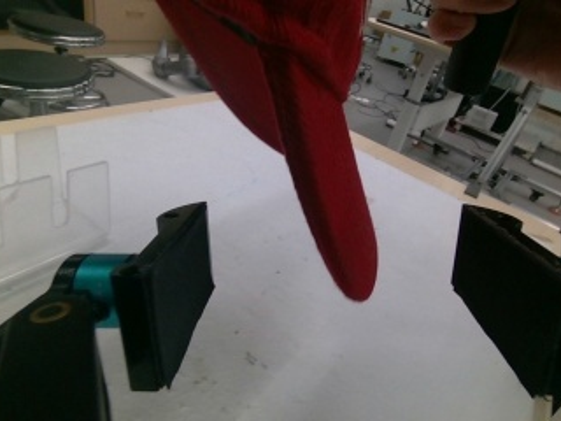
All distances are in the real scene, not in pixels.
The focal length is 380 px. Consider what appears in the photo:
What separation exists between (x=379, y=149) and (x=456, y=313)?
13.89 inches

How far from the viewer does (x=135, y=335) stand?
7.2 cm

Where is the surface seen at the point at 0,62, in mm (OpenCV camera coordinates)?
(-791, -420, 1096)

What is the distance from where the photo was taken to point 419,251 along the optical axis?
0.377 metres

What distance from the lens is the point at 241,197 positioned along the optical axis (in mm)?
387

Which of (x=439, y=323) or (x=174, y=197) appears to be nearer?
(x=439, y=323)

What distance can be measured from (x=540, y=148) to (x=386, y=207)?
10.588 ft

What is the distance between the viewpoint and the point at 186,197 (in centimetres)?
36.5

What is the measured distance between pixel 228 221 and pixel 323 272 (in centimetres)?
9.8

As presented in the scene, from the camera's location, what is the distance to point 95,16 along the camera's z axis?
7.967ft

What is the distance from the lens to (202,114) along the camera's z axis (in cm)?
54.2

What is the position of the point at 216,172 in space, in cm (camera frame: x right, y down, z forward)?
(-6.9, -4.1, 41.7)

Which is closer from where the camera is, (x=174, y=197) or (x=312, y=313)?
(x=312, y=313)

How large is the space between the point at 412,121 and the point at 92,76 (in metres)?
1.475

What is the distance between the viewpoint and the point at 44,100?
1.052 metres

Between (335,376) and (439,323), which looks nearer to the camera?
(335,376)

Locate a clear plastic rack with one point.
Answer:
(14,211)

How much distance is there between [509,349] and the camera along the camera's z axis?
8.0 centimetres
